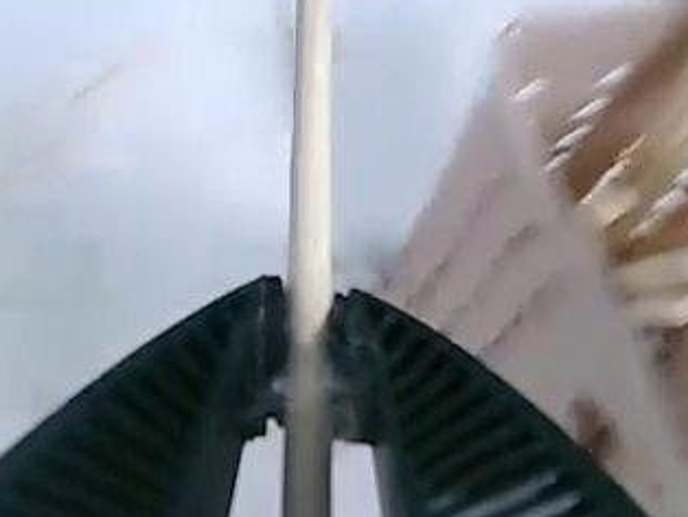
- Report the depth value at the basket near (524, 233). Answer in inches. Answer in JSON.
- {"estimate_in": 9.5}
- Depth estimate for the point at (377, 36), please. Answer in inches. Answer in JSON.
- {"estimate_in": 16.8}
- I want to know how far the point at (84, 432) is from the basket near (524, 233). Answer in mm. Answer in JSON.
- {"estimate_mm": 157}
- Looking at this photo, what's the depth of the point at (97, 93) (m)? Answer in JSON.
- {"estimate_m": 0.388}
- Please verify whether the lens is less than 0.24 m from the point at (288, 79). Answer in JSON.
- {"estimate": false}
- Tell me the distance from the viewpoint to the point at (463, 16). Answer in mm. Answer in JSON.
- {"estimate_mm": 440}
